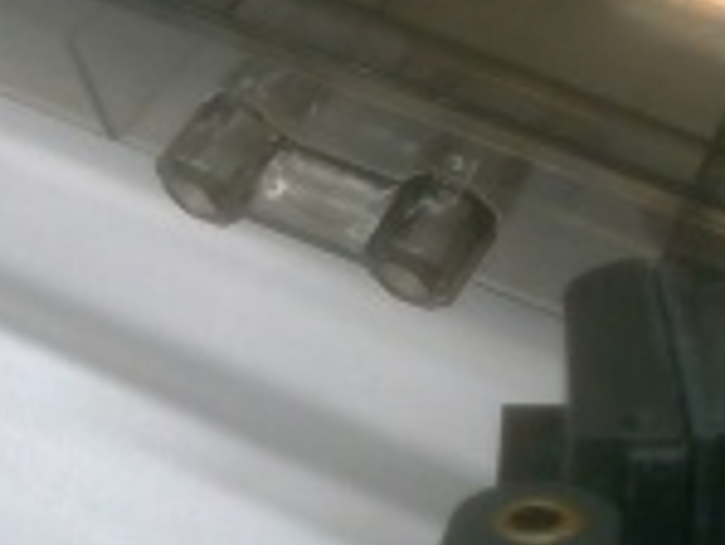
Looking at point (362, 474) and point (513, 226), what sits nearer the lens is point (513, 226).
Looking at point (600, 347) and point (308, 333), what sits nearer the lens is point (600, 347).
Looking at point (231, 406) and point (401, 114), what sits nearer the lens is point (401, 114).
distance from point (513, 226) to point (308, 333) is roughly 6.7cm
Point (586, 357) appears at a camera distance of 8.4cm.
